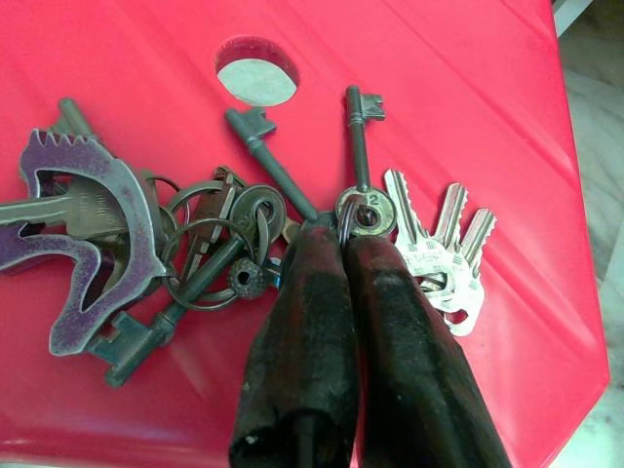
[INFO] keys pixel: (220, 264)
[INFO] point (132, 454) distance from viewpoint: 9.5 centimeters
[INFO] depth to point (553, 297): 12.9 centimeters
